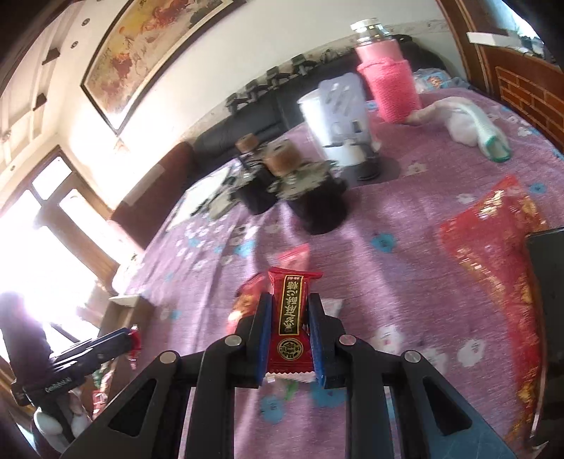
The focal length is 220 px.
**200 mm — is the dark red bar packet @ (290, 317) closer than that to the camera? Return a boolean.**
True

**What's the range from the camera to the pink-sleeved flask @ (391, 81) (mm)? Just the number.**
226

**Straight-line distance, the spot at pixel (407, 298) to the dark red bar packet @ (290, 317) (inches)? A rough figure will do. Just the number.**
3

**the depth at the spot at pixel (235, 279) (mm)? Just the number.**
241

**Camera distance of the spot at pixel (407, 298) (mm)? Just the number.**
126

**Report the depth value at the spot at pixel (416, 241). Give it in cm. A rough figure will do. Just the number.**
15

